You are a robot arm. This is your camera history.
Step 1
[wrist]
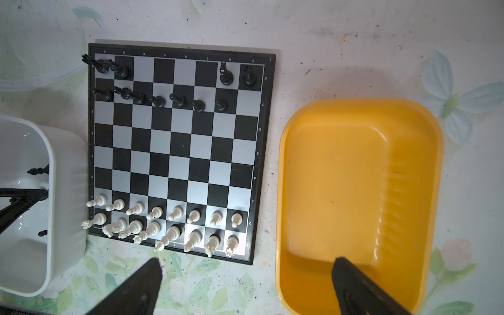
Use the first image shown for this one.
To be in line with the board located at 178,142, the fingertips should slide 10.0 centimeters to the left.
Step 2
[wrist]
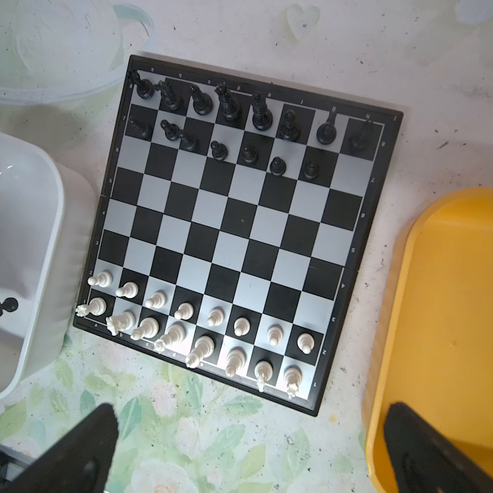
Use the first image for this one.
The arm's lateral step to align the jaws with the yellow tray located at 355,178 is 15.5 centimeters to the right.
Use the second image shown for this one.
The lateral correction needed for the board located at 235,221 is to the left.
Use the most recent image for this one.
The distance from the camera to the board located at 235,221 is 28.0 centimeters.
